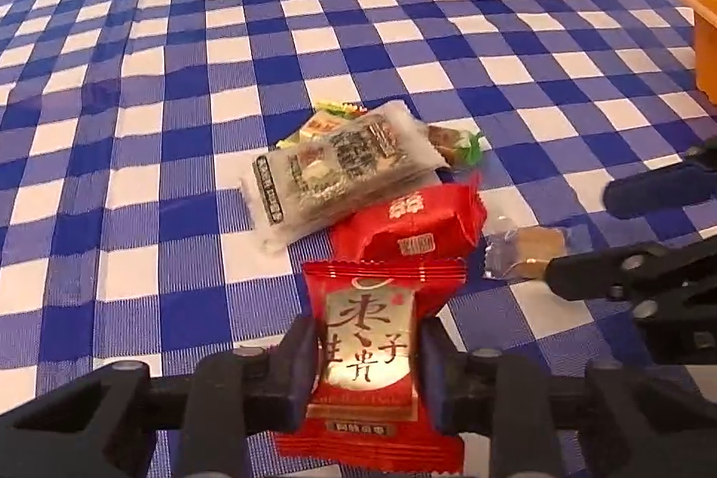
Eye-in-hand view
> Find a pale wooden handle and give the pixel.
pale wooden handle not found
> At which pixel can you see a green-wrapped candy, and how far away, in metres?
(456, 147), 0.268 m
> Give a pixel on a red date-snack packet, and its distance along the optical axis in metres.
(374, 318), 0.147 m
> Locate a grey packet with one point.
(341, 169)
